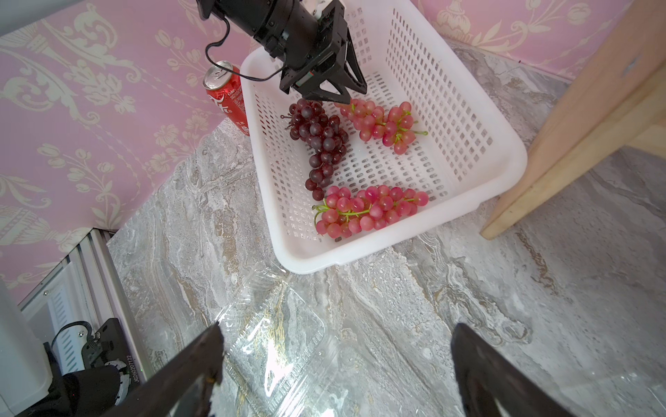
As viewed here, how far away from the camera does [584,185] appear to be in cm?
28.5

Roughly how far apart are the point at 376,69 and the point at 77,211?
64.3 cm

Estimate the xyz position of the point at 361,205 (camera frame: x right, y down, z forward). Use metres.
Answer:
(0.038, 0.001, 0.307)

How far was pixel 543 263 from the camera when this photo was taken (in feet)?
0.888

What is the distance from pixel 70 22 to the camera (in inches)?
13.21

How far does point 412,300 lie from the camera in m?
0.294

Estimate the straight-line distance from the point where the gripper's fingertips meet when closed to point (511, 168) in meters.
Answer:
0.217

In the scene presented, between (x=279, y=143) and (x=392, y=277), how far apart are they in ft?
0.801

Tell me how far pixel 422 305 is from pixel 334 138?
0.248 metres

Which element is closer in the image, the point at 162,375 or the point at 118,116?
the point at 162,375

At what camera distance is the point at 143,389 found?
6.6 cm

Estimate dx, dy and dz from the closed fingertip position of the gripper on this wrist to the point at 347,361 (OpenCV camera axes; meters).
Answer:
(0.018, 0.132, 0.196)

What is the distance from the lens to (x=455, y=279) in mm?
289

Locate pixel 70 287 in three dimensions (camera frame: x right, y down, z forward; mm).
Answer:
(-519, 152, 461)

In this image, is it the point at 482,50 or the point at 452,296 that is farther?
the point at 482,50

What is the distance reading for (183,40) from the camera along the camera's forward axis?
0.434 metres

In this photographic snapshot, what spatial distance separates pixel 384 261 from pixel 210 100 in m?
0.497

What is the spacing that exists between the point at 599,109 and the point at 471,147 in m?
0.153

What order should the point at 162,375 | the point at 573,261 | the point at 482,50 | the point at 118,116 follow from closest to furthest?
the point at 162,375, the point at 573,261, the point at 482,50, the point at 118,116

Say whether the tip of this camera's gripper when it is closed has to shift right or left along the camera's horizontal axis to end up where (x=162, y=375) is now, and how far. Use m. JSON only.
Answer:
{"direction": "left", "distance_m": 0.052}

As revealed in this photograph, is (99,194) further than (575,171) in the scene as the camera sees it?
Yes

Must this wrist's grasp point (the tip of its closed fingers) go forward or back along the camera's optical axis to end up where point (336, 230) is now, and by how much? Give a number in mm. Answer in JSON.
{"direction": "forward", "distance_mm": 218}

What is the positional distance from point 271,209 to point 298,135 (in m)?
0.154

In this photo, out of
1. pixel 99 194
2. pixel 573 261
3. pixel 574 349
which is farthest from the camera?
pixel 99 194

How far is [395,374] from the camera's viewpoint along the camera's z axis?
273 mm

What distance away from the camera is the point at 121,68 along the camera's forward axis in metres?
0.398

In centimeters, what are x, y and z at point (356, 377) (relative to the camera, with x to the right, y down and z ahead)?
(2.9, 19.5, 28.3)
